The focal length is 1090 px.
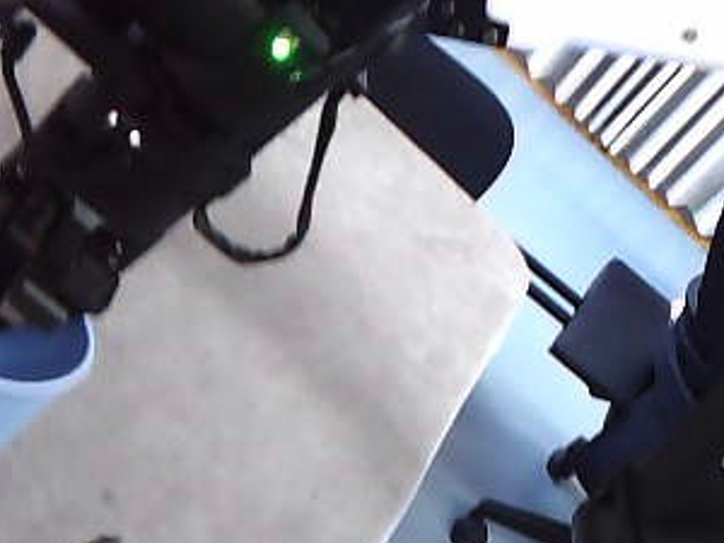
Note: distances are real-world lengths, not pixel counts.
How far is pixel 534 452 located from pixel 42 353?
1.875 meters

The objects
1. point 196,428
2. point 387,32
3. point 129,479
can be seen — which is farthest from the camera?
point 196,428

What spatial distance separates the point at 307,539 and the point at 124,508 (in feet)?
0.340

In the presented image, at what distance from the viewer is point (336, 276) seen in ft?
2.540

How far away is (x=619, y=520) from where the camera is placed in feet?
1.816

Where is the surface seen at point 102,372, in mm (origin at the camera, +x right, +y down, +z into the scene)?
(-134, 54, 591)

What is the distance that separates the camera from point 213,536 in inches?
22.00

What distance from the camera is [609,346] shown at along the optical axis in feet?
5.743

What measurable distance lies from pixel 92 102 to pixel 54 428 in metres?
0.220

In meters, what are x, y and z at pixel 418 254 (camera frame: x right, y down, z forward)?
(0.044, -0.013, 0.858)

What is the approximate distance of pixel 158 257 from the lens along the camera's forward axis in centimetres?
67.6

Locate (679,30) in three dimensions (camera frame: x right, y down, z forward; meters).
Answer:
(0.106, -0.081, 0.364)

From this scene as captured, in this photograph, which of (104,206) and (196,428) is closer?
(104,206)

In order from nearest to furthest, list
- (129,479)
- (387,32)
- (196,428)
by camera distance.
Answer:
(387,32)
(129,479)
(196,428)

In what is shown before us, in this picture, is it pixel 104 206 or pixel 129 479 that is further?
pixel 129 479

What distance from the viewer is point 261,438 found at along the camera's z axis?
62.5 centimetres

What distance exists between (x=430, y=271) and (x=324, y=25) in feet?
1.611

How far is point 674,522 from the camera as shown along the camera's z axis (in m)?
0.530

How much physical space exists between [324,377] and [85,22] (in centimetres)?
36.0

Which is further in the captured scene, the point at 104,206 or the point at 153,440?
the point at 153,440

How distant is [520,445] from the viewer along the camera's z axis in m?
2.194

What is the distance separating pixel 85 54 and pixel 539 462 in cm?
193.0

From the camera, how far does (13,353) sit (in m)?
0.428
